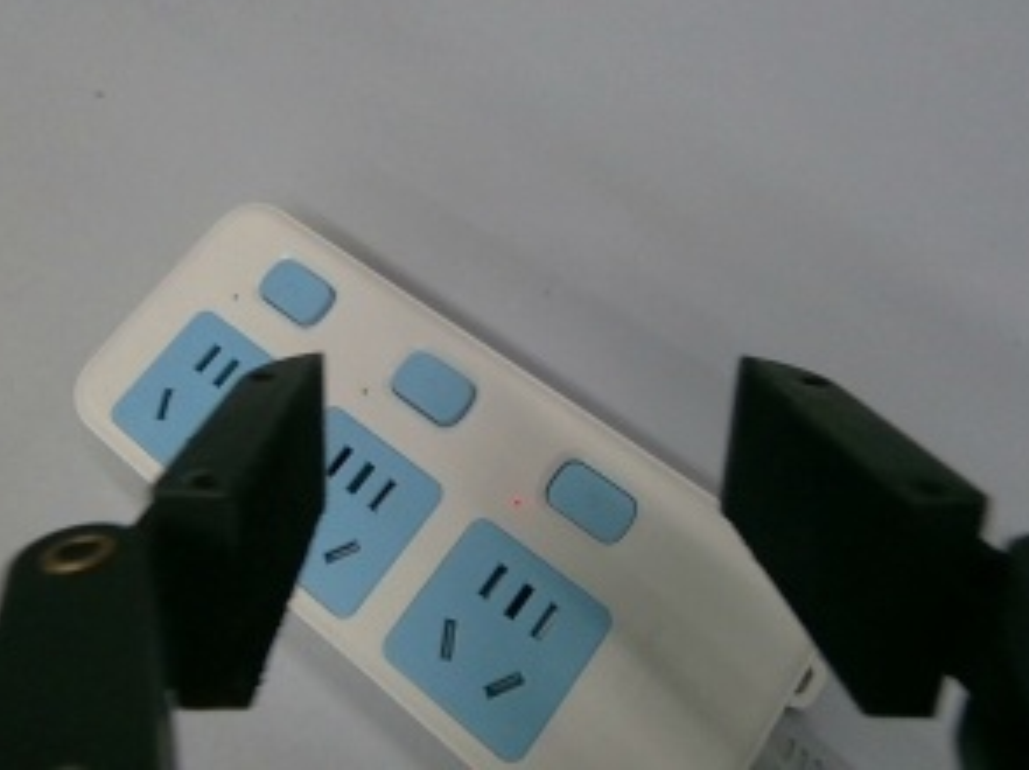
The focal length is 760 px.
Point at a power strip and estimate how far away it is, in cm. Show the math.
Location: (537, 586)
Edges: (343, 653), (563, 399)
Size in pixels = √((563 - 343)² + (653 - 399)²) = 336 px
True size ≈ 6.9 cm
Distance from the camera = focal length × true size / size in pixels = 760 × 6.9 / 336 = 15.6 cm
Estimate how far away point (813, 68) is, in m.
0.217
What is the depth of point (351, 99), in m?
0.237
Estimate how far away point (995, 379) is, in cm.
17.9
